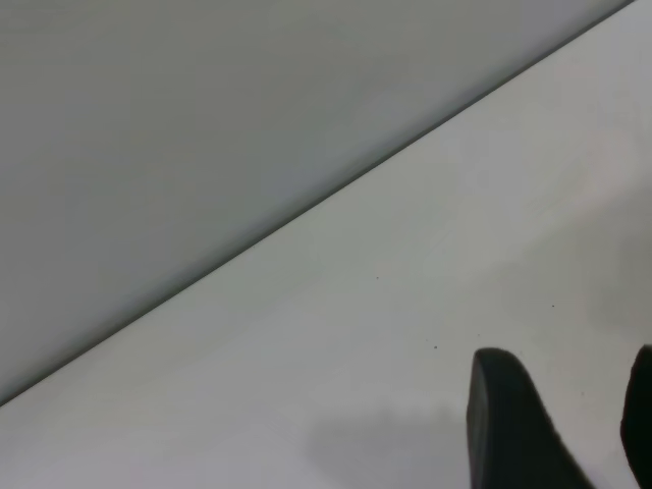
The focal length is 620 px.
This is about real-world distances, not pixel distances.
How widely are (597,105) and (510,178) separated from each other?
0.265 ft

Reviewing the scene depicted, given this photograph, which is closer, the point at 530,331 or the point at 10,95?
the point at 10,95

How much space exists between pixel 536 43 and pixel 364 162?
15.2 centimetres

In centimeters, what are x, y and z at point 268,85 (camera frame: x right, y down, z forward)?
(-3.6, -9.4, 35.3)

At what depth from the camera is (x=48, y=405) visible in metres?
0.41

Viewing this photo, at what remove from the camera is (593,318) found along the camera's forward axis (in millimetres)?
371

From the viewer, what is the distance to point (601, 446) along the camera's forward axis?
0.34m

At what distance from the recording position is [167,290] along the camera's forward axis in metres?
0.44

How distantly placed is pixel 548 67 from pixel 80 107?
321 millimetres

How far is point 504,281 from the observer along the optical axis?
38.9cm

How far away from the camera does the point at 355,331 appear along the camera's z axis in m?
0.39

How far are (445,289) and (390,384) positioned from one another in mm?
69

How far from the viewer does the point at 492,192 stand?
1.364 feet

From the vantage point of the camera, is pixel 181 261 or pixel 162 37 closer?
pixel 162 37

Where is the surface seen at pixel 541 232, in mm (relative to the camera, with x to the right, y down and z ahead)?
(132, -12, 398)

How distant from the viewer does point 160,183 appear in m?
0.37

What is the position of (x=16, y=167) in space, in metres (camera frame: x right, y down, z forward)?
(-0.154, -0.041, 0.306)

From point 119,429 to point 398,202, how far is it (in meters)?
0.23

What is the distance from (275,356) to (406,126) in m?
0.19

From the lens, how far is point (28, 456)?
15.64 inches

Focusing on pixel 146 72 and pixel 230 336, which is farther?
pixel 230 336
